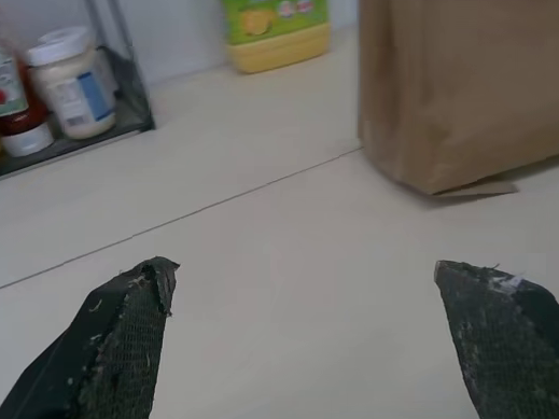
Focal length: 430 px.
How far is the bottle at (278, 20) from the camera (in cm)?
60.9
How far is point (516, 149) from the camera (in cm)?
25.8
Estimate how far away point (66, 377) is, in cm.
6.0
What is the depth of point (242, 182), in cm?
33.8
